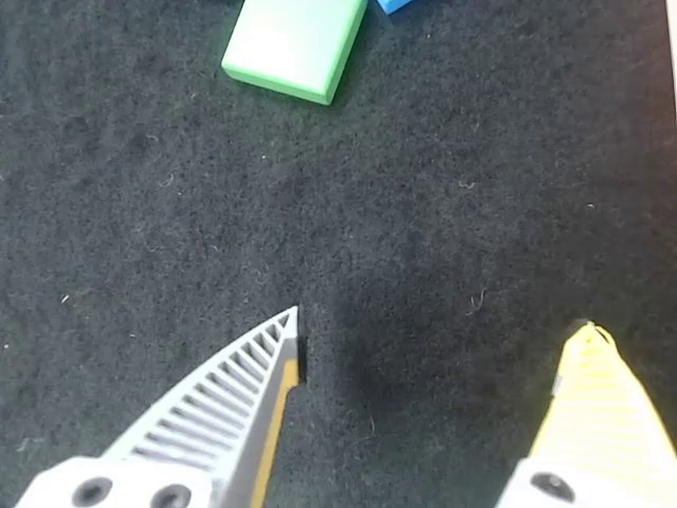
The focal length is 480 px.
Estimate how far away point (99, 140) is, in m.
0.162
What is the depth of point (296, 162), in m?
0.147
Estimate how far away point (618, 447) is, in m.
0.078
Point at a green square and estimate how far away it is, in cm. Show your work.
Location: (291, 43)
Edge pixels: (237, 21), (349, 54)
Span in the image = √((349 − 237)² + (54 − 21)²) = 117 px
Real span ≈ 3.6 cm
Distance = focal length × real span ÷ span in the image = 480 × 3.6 ÷ 117 = 14.8 cm
